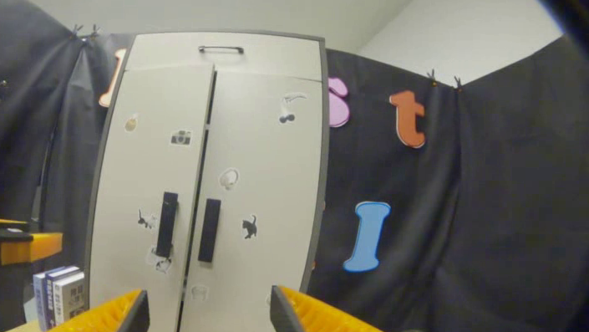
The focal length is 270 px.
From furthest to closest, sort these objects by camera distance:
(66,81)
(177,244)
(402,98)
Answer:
(402,98) > (66,81) > (177,244)

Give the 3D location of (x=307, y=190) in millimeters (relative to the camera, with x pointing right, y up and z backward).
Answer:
(27, -56, -552)

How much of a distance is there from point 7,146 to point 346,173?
121.8 centimetres

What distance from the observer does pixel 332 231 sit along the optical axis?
970 millimetres

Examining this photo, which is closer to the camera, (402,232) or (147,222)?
(147,222)

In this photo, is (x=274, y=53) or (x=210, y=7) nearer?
(x=274, y=53)

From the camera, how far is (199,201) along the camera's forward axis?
1.639ft

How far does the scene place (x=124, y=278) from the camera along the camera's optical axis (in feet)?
1.446

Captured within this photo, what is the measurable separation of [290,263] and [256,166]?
0.236 meters

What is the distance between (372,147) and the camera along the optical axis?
3.429ft

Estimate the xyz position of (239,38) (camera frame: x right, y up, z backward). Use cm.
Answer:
(-12.4, 40.2, -65.6)

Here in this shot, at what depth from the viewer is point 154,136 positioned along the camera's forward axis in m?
0.516

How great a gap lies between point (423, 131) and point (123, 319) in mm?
1253

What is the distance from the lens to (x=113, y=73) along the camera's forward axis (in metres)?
0.859

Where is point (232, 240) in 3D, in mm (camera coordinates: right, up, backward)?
(-117, -168, -503)

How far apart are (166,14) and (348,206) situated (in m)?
2.493

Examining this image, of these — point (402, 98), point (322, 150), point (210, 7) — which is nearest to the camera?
point (322, 150)

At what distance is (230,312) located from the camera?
1.561ft

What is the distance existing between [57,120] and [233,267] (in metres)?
0.929

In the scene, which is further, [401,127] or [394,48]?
[394,48]

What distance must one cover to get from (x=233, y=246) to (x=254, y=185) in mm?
145

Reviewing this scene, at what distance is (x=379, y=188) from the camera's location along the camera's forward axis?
1028mm

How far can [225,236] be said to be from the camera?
1.643 ft
